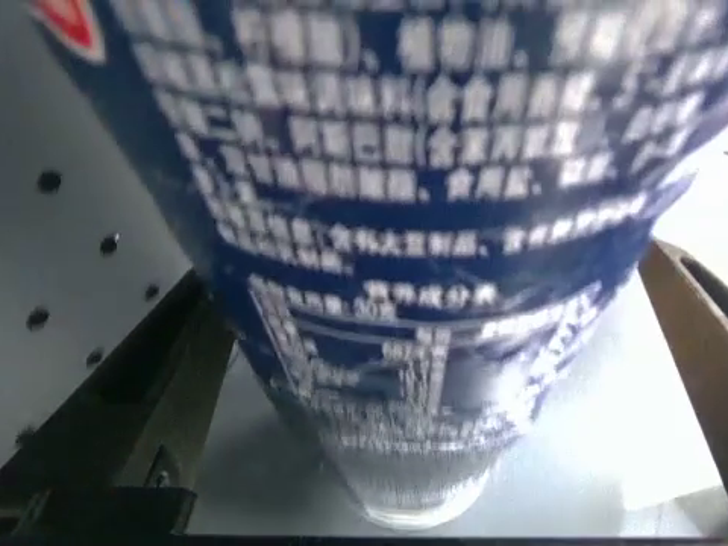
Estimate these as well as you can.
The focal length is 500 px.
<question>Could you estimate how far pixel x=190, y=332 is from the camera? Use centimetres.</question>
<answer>approximately 9 centimetres</answer>
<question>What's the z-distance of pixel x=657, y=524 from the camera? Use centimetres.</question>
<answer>approximately 17 centimetres</answer>
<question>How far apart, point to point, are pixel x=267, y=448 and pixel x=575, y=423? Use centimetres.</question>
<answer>approximately 12 centimetres</answer>
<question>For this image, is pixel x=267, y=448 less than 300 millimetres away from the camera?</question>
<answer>yes</answer>
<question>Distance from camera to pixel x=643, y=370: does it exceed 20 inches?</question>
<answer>no</answer>
